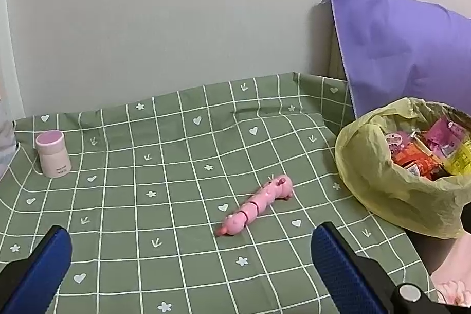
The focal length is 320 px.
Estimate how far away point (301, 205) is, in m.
0.438
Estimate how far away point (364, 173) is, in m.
0.410
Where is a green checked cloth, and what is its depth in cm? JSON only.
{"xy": [142, 228], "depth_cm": 40.1}
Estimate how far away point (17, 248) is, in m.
0.356
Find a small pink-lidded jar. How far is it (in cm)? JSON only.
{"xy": [53, 154], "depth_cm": 47.4}
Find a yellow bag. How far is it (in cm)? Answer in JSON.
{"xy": [414, 177], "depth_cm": 32.8}
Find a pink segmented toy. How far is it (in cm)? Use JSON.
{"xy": [255, 205], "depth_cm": 40.3}
